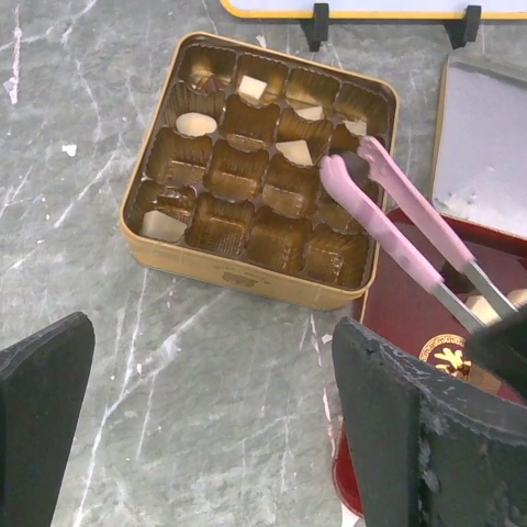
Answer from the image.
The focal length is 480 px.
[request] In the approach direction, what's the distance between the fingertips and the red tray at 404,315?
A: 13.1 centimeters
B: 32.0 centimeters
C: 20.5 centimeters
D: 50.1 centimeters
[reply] A
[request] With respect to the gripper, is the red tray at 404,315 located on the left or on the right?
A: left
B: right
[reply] B
